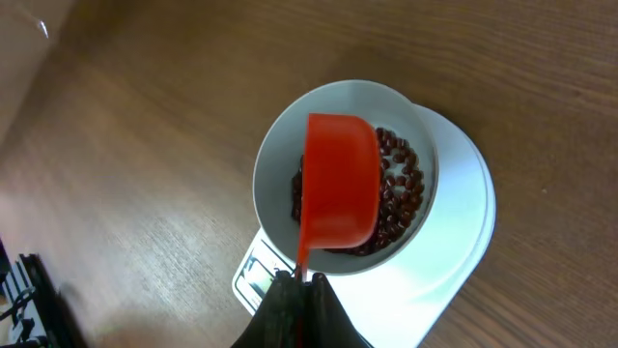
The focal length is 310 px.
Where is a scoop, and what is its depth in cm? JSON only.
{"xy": [342, 155], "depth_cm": 12.9}
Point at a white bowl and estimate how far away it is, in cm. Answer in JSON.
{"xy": [361, 98], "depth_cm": 20.5}
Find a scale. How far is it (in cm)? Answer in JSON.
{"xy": [396, 296], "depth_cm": 20.6}
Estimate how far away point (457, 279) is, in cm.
19.9
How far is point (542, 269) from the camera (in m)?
0.199
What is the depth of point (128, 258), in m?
0.401
